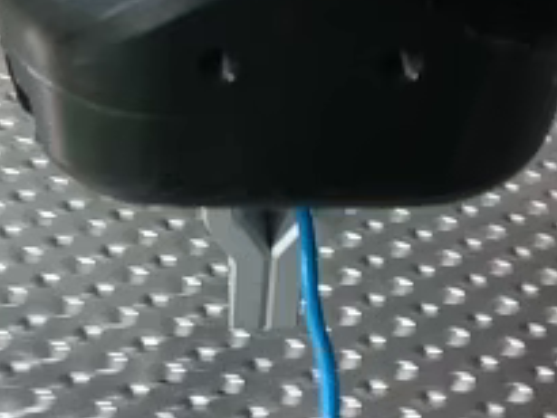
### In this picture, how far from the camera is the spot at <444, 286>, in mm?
about 325 millimetres

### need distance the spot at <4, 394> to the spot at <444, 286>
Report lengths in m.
about 0.169 metres

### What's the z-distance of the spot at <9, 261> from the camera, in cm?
about 29.6 centimetres

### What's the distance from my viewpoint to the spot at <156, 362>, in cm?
about 27.7 centimetres

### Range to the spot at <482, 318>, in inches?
about 12.5 inches

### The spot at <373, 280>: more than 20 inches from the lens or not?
no

